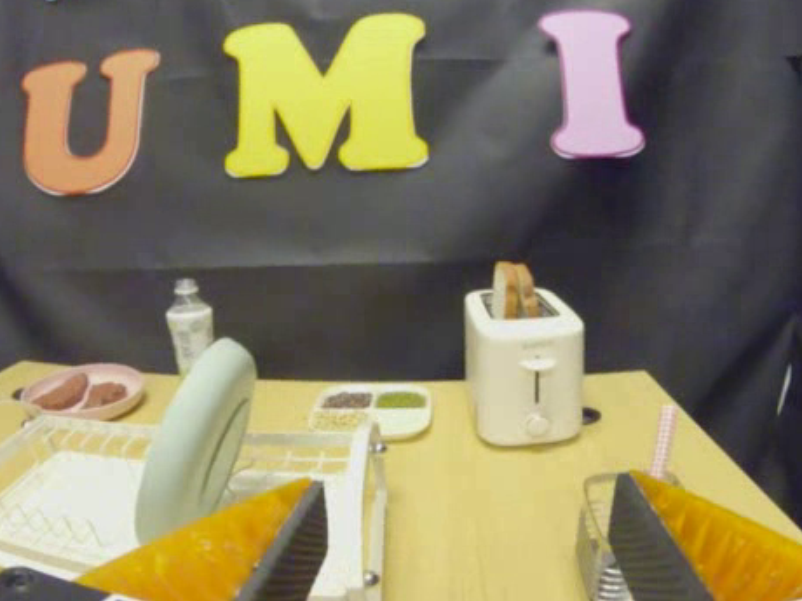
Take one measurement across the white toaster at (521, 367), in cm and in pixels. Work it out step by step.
True span ≈ 13.4 cm
Edge pixels: (465, 369), (582, 366)
Span in the image = √((582 - 465)² + (369 - 366)²) = 117 px
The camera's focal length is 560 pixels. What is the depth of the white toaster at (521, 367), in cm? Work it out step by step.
Depth = focal length × true span / span in the image = 560 × 13.4 / 117 = 64.1 cm
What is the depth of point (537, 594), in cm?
36.7
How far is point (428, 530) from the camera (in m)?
0.47
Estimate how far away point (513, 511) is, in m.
0.50
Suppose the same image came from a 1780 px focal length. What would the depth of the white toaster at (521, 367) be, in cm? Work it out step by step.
Depth = focal length × true span / span in the image = 1780 × 13.4 / 117 = 203.9 cm
